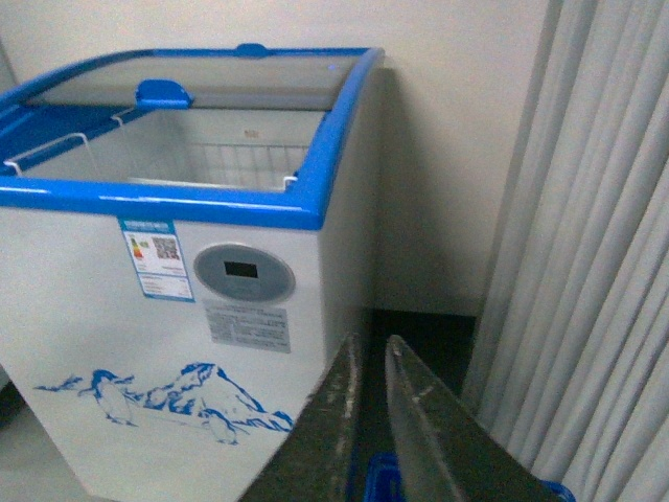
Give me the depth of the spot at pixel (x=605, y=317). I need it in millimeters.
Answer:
About 526 millimeters
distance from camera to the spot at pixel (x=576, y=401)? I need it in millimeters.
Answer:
About 615 millimeters
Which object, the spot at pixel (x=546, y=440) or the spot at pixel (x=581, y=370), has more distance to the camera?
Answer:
The spot at pixel (x=546, y=440)
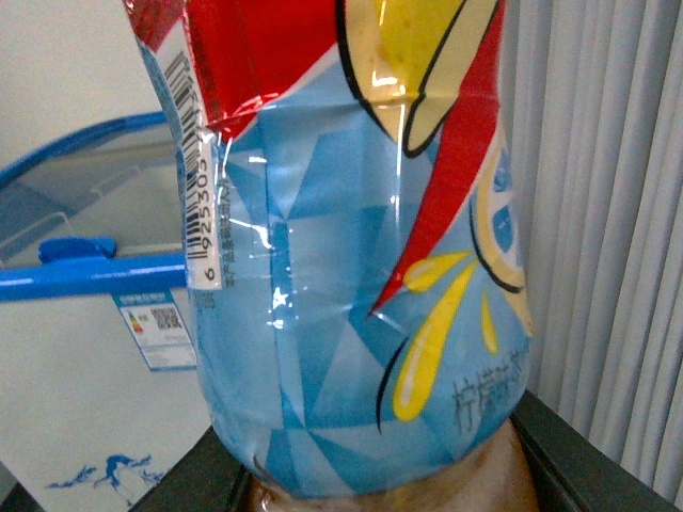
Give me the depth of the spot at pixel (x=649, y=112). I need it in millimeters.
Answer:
About 439 millimeters
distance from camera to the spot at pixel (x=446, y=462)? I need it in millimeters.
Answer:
About 66 millimeters
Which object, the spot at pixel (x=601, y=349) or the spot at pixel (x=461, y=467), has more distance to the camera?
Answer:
The spot at pixel (x=601, y=349)
